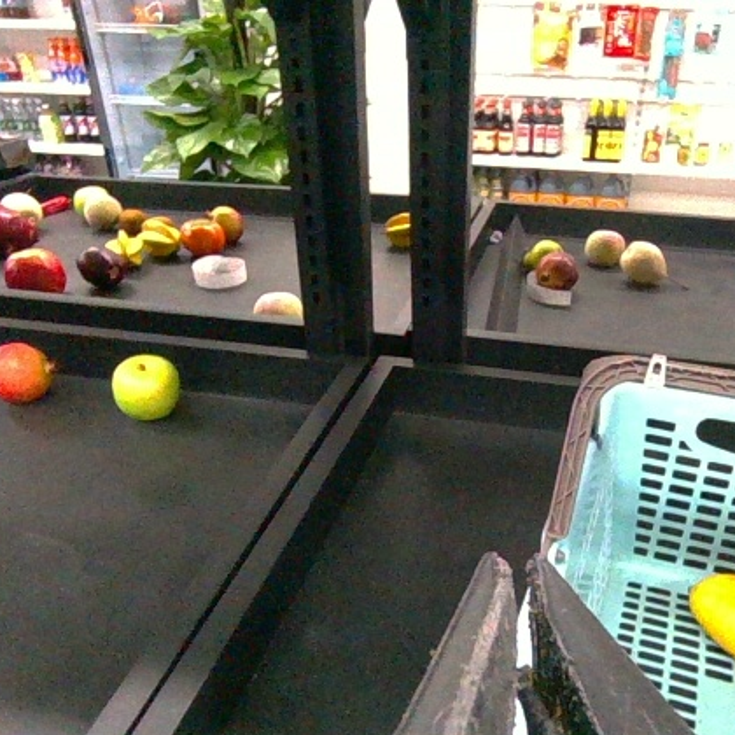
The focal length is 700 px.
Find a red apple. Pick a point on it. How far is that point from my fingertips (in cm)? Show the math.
Where the fingertips would meet: pixel (509, 575), depth ≈ 10.2 cm
Red apple: pixel (18, 371), depth ≈ 92.9 cm
Ahead = object depth - fingertip depth = 92.9 - 10.2 = 82.7 cm
Right of the fingertips ≈ -58.5 cm
Down from the fingertips ≈ -9.7 cm
Distance = √(ahead² + right² + down²) = √(82.7² + (-58.5)² + (-9.7)²) = 101.8 cm
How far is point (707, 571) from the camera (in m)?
0.67
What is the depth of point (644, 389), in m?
0.47
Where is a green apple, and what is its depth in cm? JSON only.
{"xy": [146, 387], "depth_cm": 88.7}
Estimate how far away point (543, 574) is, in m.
0.09
